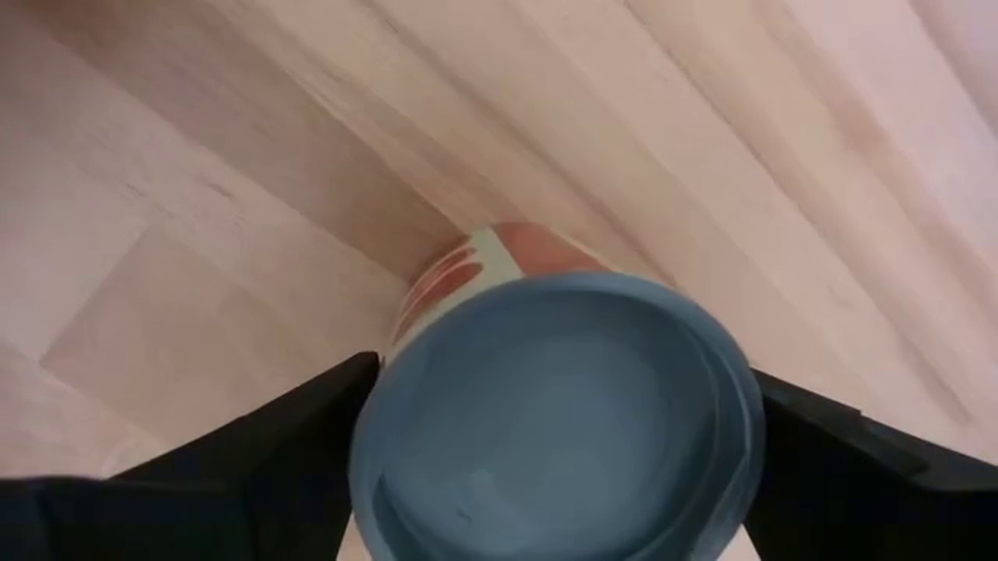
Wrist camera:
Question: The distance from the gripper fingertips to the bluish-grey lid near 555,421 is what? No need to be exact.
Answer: about 2 centimeters

